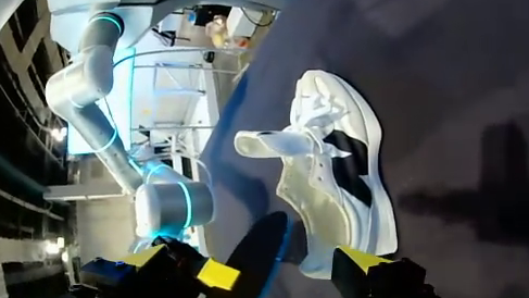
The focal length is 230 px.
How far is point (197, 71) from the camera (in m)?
3.37
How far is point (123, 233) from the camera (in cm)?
548.9
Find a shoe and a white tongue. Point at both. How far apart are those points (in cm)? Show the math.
Shoe: pixel (327, 147), depth ≈ 25.4 cm
White tongue: pixel (289, 147), depth ≈ 23.2 cm
Difference in the image plane ≈ 4.8 cm
Depth difference = 25.4 - 23.2 = 2.2 cm
Total distance = sqrt(difference in the image plane^2 + depth difference^2) = sqrt(4.8^2 + 2.2^2) = 5.3 cm
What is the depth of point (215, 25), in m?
2.19
